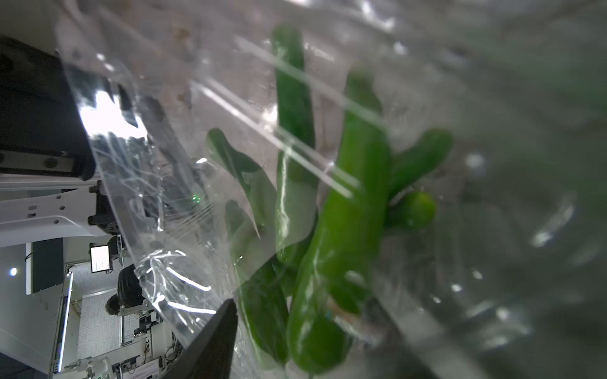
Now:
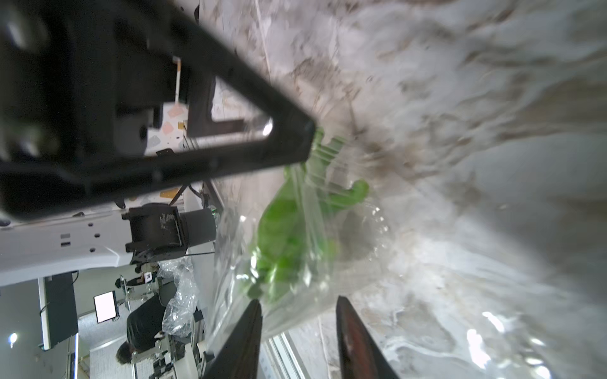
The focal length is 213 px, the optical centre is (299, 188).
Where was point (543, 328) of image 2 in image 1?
out of view
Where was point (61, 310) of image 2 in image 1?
[47, 258]
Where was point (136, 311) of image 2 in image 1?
[128, 268]
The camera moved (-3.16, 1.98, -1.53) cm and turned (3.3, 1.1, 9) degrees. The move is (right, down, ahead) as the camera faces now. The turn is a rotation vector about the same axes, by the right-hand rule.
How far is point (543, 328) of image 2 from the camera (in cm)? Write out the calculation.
Match in image 1: out of view, so can't triangulate
Depth by eye ≈ 9.6 cm
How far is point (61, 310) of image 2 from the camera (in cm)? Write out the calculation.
Match in image 1: (47, 258)
Lens distortion: small, but non-square pixels can throw off triangulation
Depth by eye ≈ 66.0 cm
